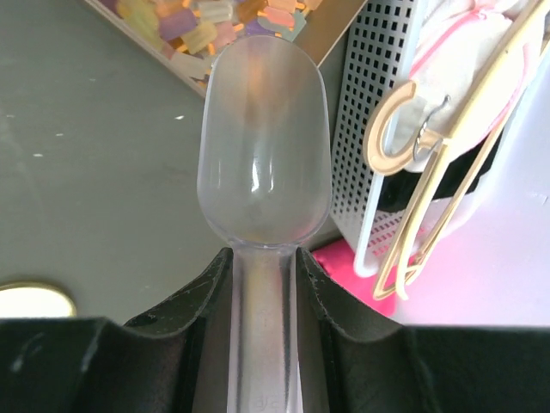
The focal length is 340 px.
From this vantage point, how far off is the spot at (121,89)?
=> ~24.7 cm
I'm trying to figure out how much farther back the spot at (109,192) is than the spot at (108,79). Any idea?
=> ~4.1 cm
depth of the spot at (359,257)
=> ~36.4 cm
